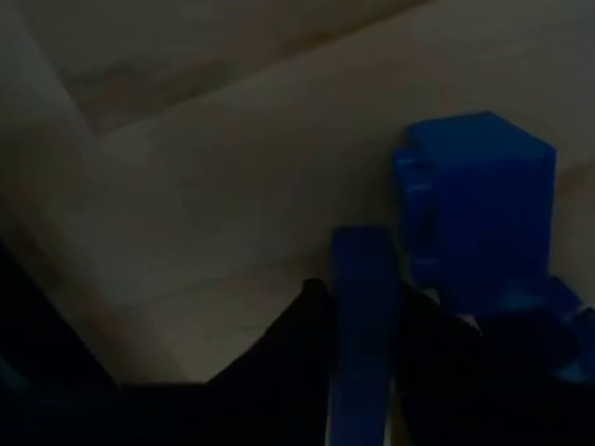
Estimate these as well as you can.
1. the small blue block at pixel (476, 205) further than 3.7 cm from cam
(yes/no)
Yes.
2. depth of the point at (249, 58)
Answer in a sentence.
The point at (249, 58) sits about 9.0 cm away.
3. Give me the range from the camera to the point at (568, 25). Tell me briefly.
8.0 cm or so.
